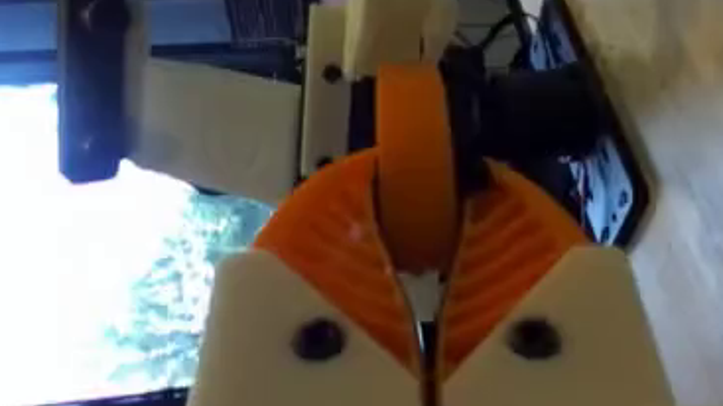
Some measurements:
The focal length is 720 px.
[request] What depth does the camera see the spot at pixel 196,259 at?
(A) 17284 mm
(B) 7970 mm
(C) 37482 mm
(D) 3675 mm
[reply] (D)
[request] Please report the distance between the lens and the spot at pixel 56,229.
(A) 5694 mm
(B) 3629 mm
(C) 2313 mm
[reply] (B)
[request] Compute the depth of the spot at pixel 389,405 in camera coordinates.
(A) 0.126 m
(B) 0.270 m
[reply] (A)
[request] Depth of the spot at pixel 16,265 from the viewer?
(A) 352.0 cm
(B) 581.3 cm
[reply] (A)
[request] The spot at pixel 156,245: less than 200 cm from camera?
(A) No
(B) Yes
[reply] (A)
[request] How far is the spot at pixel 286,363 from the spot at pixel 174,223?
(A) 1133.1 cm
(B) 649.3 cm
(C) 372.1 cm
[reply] (C)
